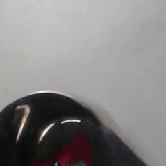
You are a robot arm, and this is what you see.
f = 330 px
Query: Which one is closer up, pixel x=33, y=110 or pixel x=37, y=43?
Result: pixel x=33, y=110
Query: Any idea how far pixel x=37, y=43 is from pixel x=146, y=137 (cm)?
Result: It comes to 10.5 cm.
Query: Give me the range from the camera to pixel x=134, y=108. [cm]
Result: 22.9 cm.
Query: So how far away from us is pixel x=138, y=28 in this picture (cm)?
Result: Somewhere near 23.7 cm.
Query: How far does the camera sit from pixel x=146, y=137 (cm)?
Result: It's 22.4 cm away.
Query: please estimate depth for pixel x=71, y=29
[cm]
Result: About 24.6 cm.
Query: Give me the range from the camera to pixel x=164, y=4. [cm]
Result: The depth is 23.6 cm.
